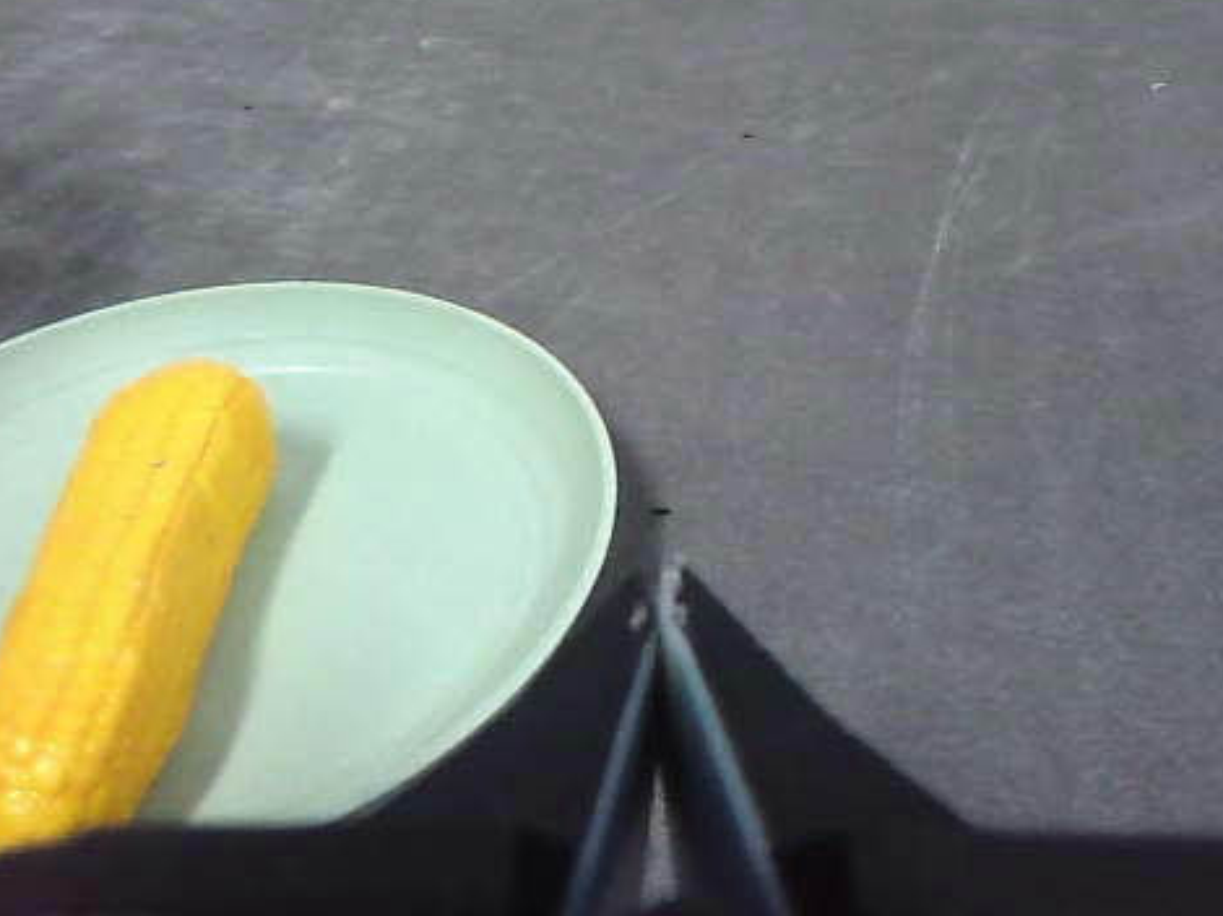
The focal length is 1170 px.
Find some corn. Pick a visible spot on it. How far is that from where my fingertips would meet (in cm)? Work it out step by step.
Where the fingertips would meet: at (660, 600), depth ≈ 13.4 cm
Corn: at (87, 690), depth ≈ 22.2 cm
Ahead = object depth − fingertip depth = 22.2 − 13.4 = 8.8 cm
Right of the fingertips ≈ -10.8 cm
Down from the fingertips ≈ 3.4 cm
Straight-line distance = √(ahead² + right² + down²) = √(8.8² + (-10.8)² + 3.4²) = 14.3 cm
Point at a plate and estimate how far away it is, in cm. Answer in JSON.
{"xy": [428, 545], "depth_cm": 29.9}
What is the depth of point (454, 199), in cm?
46.4
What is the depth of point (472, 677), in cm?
26.5
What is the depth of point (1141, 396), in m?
0.358
